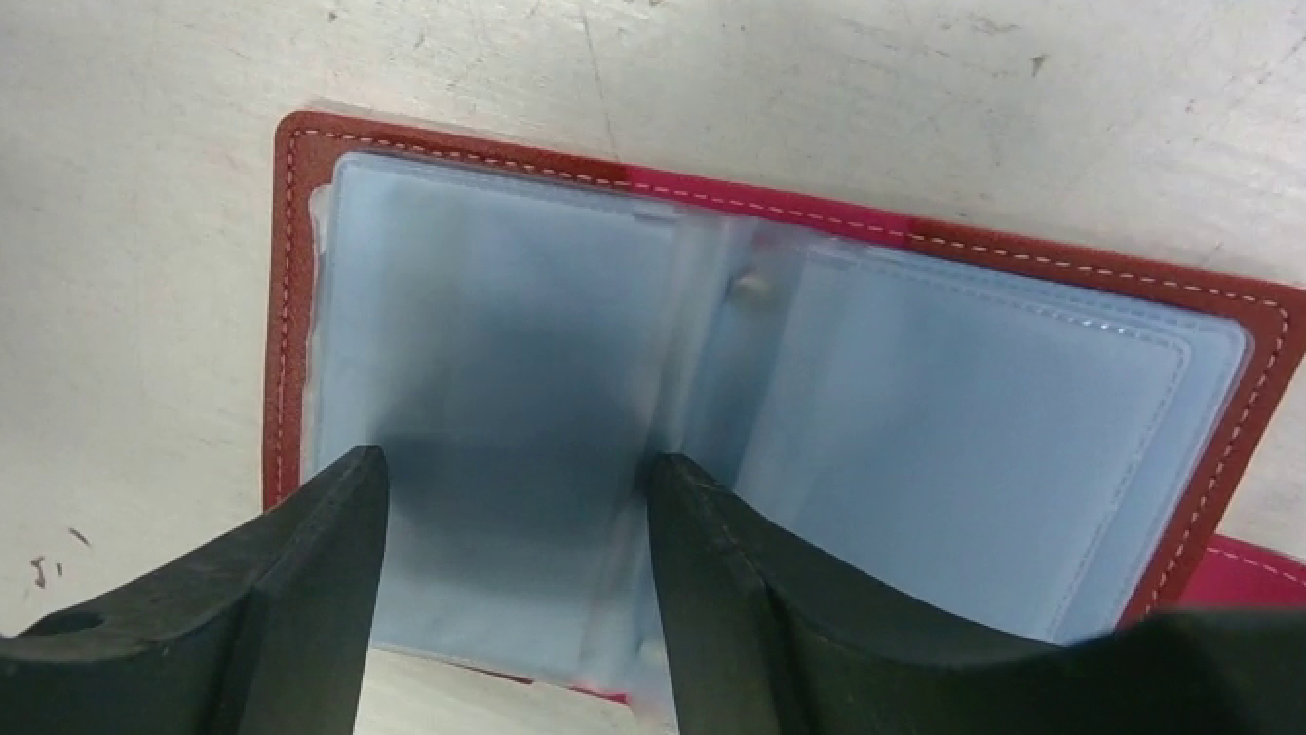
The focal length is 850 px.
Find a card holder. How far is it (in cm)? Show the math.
Pixel: (977, 418)
Endpoints: (269, 367), (1206, 532)
Size in pixels = sqrt((1206 - 269)^2 + (532 - 367)^2) = 951 px
Physical size: about 16.4 cm
Distance = focal length * physical size / size in pixels = 850 * 16.4 / 951 = 14.7 cm
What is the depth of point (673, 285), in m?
0.137
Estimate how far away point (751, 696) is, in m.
0.082
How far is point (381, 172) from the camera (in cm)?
13.9
